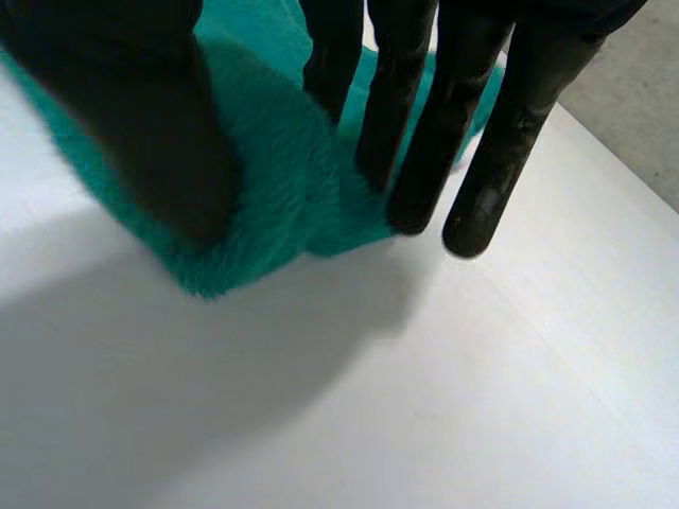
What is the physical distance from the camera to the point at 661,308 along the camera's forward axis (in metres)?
0.313

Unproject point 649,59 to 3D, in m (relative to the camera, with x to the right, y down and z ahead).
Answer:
(0.421, -0.256, 0.555)

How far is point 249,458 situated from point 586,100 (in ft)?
2.256

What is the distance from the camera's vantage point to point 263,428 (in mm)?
134

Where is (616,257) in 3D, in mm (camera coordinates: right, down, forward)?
(223, 5, 329)

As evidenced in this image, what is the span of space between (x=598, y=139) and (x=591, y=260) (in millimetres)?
417

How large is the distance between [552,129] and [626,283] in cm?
25.5

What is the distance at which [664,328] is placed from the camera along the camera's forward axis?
29.1 cm

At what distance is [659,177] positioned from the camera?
1.938 feet

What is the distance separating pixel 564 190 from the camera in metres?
0.369

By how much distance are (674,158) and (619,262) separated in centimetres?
37.7

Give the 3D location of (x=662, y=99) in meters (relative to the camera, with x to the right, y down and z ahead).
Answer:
(0.443, -0.206, 0.561)

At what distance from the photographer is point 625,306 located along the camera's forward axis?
0.921 feet

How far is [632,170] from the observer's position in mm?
606

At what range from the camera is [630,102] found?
1.911ft

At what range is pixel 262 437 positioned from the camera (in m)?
0.133

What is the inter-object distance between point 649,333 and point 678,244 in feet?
0.854
